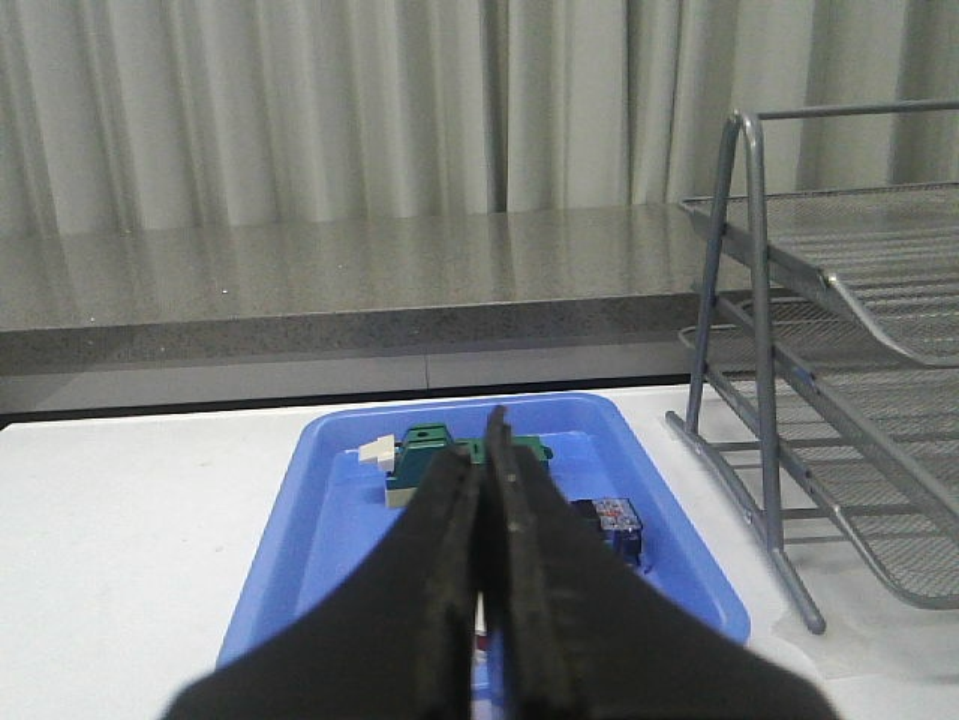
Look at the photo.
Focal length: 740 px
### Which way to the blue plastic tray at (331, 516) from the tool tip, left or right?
left

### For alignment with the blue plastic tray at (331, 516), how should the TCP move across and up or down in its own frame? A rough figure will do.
10 centimetres to the left, 24 centimetres down

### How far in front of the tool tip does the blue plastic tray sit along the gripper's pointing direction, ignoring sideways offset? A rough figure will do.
about 35 centimetres

